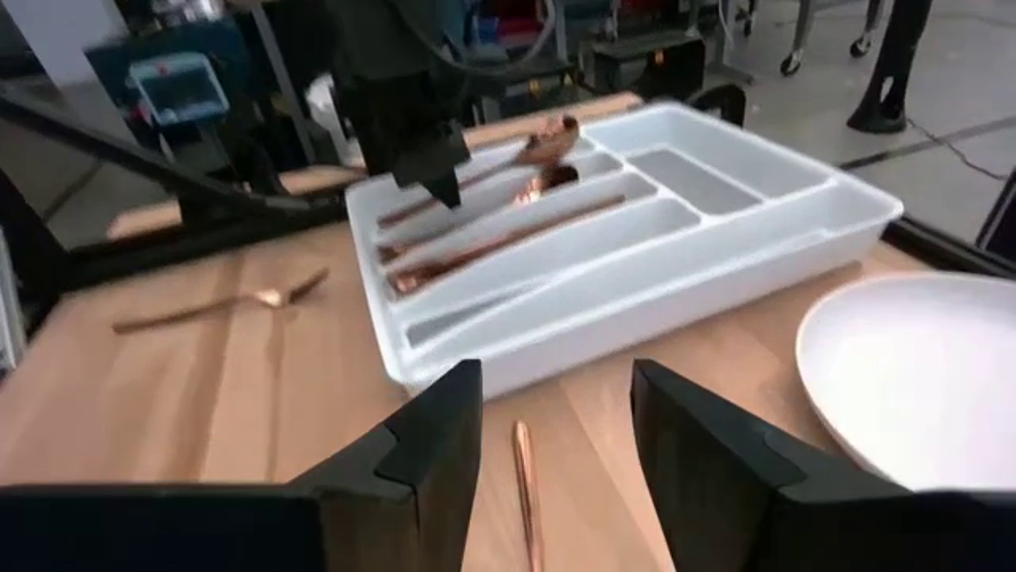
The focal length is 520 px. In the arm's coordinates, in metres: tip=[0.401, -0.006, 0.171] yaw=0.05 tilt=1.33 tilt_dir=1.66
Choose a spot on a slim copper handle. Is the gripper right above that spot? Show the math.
Slim copper handle: at (524, 483)
Spot straight below the gripper: below the image
Offset right in the image ≈ -0.035 m
Offset up in the image ≈ 0.094 m
Image right, in the arm's axes = (cos(yaw), sin(yaw)) = (cos(0.05), sin(0.05)) = (0.999, 0.050)
Image up, in the arm's axes = (-sin(yaw), cos(yaw)) = (-0.050, 0.999)
Move = offset right * image right + offset up * image up = -0.035 * (0.999, 0.050) + 0.094 * (-0.050, 0.999) = (-0.040, 0.092) m
New position = tip + move = (0.401, -0.006) + (-0.040, 0.092) = (0.361, 0.086) m
Distance to move = sqrt((-0.040)^2 + 0.092^2) = 0.100 m
Lined up (within 0.02 m)? 0.100 >= 0.02, so no
